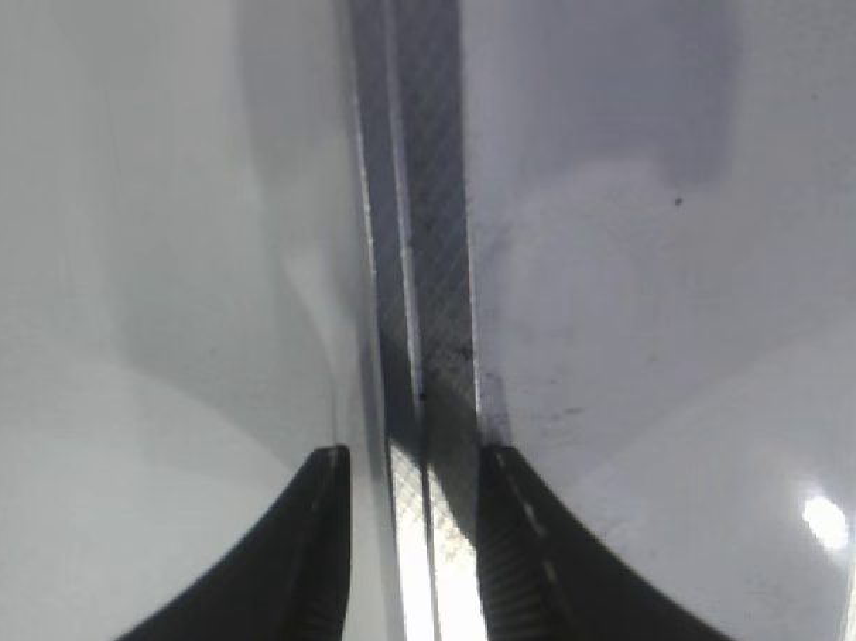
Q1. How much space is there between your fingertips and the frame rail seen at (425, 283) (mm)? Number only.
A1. 41

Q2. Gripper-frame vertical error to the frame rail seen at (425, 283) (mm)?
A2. up by 38

